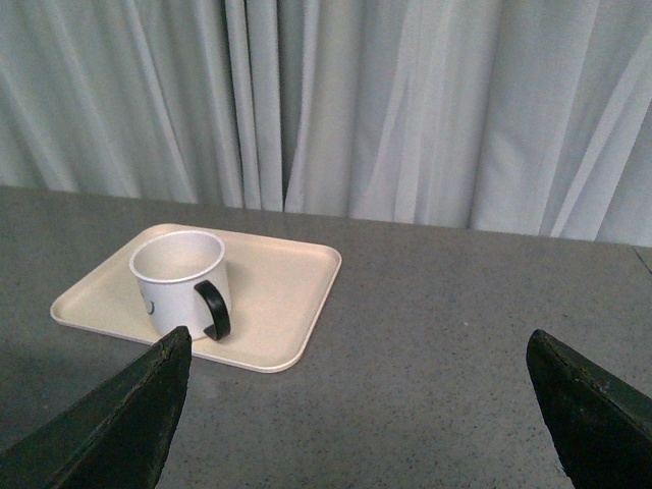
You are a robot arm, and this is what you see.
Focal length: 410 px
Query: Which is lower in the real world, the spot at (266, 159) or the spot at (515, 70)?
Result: spot at (266, 159)
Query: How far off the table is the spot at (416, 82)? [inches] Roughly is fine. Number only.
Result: 8
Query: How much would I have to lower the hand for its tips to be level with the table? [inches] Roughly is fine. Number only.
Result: 9
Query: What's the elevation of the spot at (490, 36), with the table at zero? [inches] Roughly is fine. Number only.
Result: 10
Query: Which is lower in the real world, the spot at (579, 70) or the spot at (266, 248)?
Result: spot at (266, 248)
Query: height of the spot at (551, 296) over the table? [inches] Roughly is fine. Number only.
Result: 0
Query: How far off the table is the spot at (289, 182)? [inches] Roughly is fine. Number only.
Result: 2
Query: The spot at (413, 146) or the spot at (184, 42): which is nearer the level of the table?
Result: spot at (413, 146)
